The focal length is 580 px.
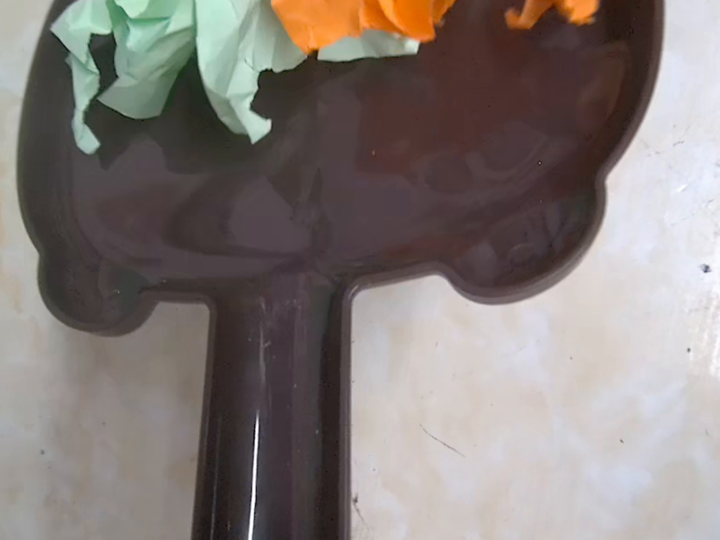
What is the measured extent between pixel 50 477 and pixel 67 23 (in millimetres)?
177

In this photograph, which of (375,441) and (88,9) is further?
(375,441)

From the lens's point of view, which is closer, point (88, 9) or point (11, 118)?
point (88, 9)

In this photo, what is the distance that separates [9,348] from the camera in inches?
9.24

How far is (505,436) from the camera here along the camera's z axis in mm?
197

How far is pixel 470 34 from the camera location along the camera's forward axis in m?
0.149

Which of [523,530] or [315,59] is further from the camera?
[523,530]

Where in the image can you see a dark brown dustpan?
[394, 169]

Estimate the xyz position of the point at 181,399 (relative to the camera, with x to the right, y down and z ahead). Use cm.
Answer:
(-6.9, 4.7, 22.1)

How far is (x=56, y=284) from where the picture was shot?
139 mm

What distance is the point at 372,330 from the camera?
0.203 m

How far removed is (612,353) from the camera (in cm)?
18.8

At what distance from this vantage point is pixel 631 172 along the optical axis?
0.593 ft

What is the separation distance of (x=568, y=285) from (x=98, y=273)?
13.9cm

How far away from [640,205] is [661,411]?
0.199 ft

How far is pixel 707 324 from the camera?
181 mm

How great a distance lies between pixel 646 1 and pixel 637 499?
0.460ft

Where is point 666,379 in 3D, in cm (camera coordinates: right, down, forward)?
(9.5, 3.2, 18.5)
